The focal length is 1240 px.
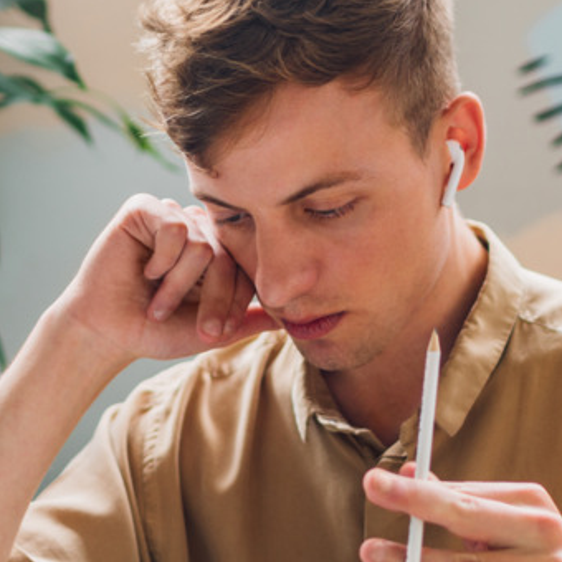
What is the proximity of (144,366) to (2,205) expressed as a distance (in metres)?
0.32

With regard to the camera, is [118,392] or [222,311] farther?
[118,392]

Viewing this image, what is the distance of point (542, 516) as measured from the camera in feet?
2.66

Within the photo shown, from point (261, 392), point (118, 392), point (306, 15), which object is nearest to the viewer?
point (306, 15)

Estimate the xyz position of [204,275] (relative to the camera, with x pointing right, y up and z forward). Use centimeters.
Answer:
(-7, 1, 114)

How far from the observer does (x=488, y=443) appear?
1065 mm

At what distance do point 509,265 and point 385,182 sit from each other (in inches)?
7.5

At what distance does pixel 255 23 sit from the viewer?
1.00 m

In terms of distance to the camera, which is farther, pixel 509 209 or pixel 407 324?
pixel 509 209

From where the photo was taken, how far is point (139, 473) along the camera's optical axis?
44.9 inches

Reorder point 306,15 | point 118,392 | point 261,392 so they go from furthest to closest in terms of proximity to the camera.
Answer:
point 118,392 > point 261,392 > point 306,15

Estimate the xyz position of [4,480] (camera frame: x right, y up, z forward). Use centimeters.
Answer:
(-23, -17, 102)

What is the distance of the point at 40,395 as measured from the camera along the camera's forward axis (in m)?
1.08

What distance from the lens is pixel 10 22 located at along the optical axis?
1.77 metres

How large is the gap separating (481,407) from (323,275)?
191mm

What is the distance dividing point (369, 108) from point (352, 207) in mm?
82

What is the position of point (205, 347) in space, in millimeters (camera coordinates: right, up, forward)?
(-70, -62, 1144)

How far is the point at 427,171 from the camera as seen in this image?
3.48 feet

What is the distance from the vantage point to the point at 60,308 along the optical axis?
1123 mm

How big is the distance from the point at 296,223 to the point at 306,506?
0.28 meters

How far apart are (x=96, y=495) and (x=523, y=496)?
0.43m

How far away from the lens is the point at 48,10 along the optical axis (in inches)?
69.6
